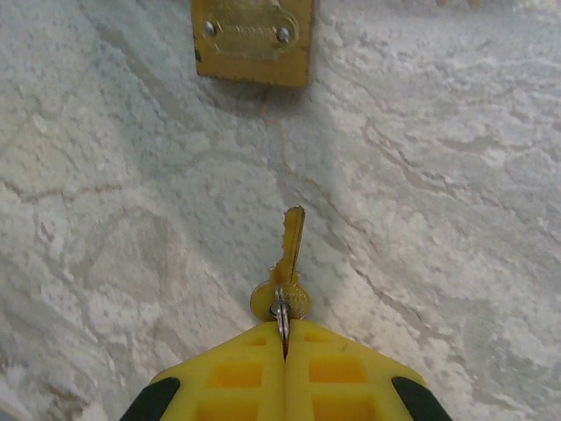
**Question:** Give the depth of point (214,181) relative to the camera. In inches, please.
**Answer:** 3.9 inches

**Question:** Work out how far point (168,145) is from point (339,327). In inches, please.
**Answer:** 2.8 inches

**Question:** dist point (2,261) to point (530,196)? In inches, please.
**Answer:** 6.4 inches

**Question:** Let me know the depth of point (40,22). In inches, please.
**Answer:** 4.2 inches

